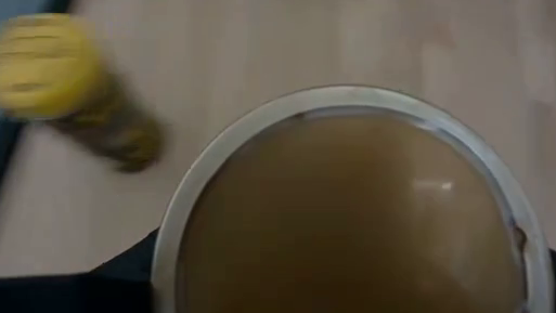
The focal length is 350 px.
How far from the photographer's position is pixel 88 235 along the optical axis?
38.8 centimetres

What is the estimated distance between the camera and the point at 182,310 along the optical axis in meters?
0.06

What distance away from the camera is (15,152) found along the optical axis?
0.42 metres

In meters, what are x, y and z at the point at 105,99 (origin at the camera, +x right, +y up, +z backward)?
(-0.087, 0.029, -0.182)

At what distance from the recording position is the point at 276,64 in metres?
0.45

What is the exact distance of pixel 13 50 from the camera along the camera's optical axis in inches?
6.12

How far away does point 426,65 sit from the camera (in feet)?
1.47

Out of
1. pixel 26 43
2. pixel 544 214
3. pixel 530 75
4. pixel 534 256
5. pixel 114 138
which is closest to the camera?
pixel 534 256

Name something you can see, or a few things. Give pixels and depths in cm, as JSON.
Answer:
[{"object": "lid", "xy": [349, 222], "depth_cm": 6.9}]

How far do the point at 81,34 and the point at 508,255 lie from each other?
0.602 feet

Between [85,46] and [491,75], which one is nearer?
[85,46]

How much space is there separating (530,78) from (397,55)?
0.587 ft

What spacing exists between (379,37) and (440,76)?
9.5 cm

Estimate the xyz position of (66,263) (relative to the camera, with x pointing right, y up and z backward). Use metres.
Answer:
(-0.221, -0.112, -0.380)

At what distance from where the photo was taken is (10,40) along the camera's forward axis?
0.16 meters

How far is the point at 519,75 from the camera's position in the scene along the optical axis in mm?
441

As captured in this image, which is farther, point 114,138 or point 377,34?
point 377,34

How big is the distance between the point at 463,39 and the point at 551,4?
0.504 feet
